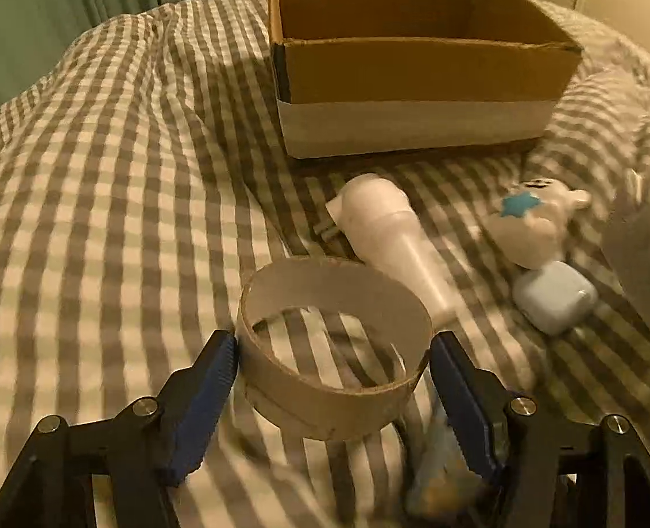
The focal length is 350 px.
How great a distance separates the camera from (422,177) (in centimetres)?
24.2

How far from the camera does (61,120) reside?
0.166m

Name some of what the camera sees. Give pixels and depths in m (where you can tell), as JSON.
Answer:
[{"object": "pale blue earbud case", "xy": [553, 295], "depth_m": 0.181}, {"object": "blue star", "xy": [518, 205], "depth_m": 0.185}, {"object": "white hair dryer", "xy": [393, 238], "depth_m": 0.193}, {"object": "blurred packet", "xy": [437, 473], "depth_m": 0.127}, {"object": "open cardboard box", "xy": [420, 54], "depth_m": 0.168}, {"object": "wide cardboard tape ring", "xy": [335, 346]}]

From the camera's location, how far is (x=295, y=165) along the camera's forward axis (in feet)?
0.838

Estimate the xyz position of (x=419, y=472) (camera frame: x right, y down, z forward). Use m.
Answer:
(0.042, 0.095, 0.136)

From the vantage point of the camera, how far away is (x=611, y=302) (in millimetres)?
159

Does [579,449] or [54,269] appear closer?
[579,449]

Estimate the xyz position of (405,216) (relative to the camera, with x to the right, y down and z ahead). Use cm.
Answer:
(4.6, -2.7, 19.9)

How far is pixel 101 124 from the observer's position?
17.8 cm

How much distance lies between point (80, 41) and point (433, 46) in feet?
1.173

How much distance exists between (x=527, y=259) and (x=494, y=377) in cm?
13.6

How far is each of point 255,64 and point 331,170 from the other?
0.521 feet

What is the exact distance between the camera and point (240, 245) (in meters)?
0.195

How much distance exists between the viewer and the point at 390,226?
0.194m

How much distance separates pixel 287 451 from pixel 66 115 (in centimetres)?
23.7

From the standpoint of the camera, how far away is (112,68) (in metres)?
0.218

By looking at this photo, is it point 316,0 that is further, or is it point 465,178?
point 316,0

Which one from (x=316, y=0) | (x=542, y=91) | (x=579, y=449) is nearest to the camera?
(x=579, y=449)
